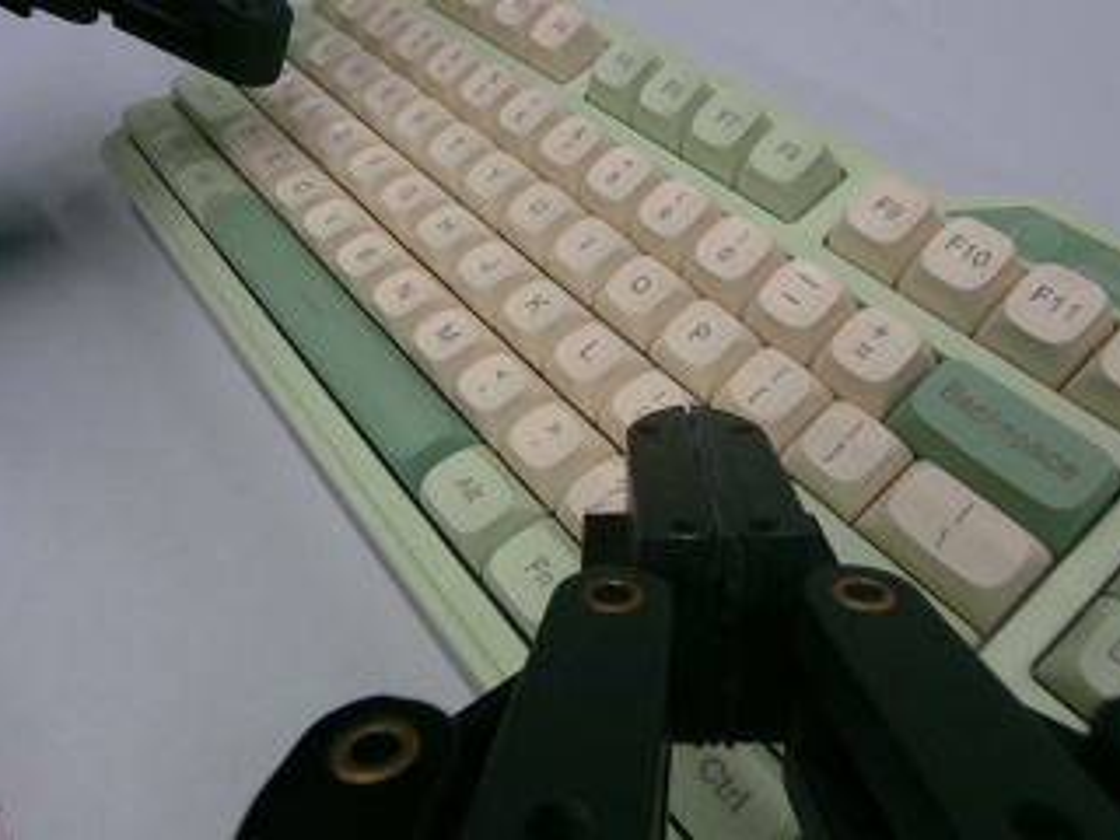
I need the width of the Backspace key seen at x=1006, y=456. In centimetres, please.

1.8 cm

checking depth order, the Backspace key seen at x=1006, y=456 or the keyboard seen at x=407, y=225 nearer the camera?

the Backspace key

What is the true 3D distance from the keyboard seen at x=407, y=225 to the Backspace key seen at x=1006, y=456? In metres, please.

0.147 m

